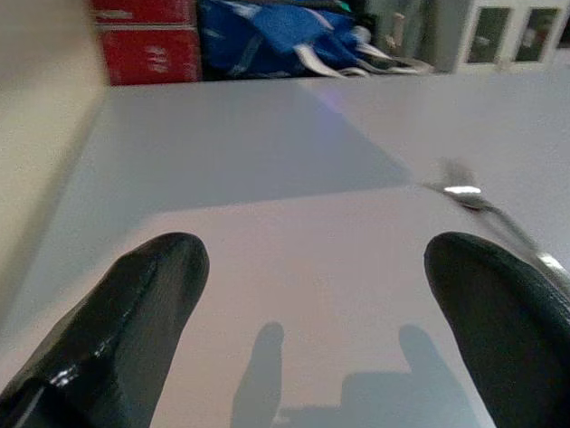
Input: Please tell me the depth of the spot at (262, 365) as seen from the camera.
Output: about 17.7 centimetres
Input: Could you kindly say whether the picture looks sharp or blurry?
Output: Somewhat blurry and grainy
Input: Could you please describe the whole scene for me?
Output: A pale, flat surface stretches out between two dark gripper fingers, whose shadow falls on it. A metal fork lies on the right. In the background there are red boxes, a bundle of blue material with white straps, and what looks like a white framed piece with dark panels.
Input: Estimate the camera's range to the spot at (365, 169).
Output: about 36.6 centimetres
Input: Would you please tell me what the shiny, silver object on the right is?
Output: A metal fork
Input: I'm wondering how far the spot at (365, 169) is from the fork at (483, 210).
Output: about 11.3 centimetres
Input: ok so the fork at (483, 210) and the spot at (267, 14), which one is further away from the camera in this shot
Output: the spot at (267, 14)
